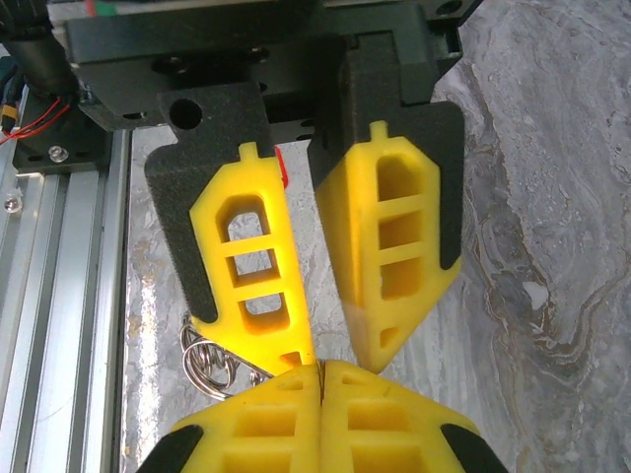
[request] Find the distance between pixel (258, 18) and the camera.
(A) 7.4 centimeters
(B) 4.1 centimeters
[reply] (A) 7.4 centimeters
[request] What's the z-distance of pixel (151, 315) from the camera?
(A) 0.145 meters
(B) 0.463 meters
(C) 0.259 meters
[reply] (C) 0.259 meters
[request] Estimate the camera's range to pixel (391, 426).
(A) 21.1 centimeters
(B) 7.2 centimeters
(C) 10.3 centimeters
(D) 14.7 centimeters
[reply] (B) 7.2 centimeters
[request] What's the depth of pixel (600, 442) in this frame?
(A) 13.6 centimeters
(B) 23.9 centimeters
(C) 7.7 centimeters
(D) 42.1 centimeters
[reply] (B) 23.9 centimeters
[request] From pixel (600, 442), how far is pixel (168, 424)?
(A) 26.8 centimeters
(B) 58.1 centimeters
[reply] (A) 26.8 centimeters
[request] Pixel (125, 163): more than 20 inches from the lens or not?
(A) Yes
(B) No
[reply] (B) No
